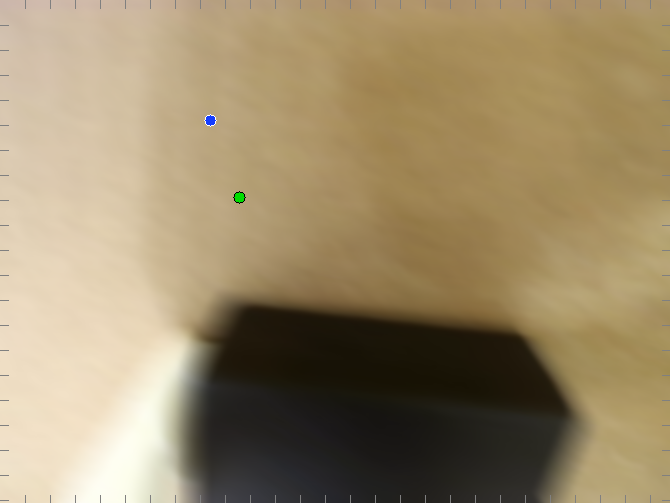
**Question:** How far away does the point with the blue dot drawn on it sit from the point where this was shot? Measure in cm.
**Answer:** 9.0

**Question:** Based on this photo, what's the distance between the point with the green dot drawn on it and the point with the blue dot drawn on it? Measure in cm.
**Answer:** 0.9

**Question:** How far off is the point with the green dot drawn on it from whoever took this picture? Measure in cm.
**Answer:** 9.5

